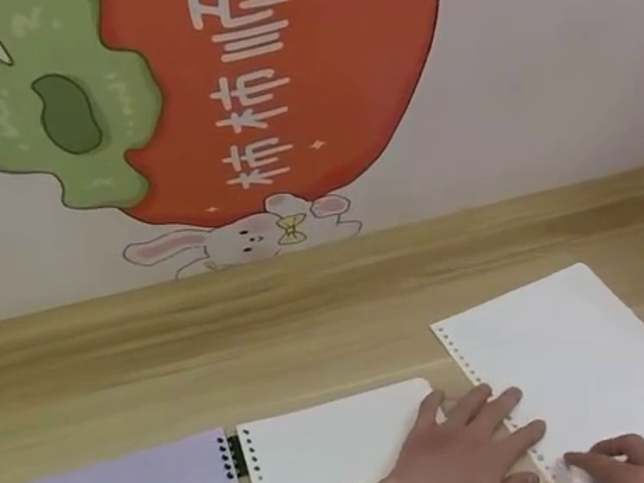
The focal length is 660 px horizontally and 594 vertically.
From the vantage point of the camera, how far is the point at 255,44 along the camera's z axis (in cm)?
47.2

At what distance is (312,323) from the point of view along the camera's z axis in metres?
0.649

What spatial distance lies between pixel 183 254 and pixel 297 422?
22.9 centimetres

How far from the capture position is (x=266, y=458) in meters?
0.553

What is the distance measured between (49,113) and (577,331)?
1.641 ft

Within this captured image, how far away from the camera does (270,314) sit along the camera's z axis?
2.146 feet

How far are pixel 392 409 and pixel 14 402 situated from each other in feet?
1.160

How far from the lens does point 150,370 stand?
2.007 ft

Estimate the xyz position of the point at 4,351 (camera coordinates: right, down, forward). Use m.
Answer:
(-0.313, 0.120, 0.624)

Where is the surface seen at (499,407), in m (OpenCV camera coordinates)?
(0.153, 0.161, 0.561)

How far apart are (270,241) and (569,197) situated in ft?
1.067

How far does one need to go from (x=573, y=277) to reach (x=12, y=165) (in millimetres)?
523

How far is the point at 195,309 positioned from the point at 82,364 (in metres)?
0.124

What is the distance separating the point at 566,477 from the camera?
54.7 cm

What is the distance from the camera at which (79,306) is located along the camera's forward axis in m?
0.657

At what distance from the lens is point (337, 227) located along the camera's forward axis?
0.709 metres

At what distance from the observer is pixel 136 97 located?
471 millimetres

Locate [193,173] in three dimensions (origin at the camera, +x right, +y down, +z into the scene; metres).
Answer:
(-0.108, -0.062, 0.560)
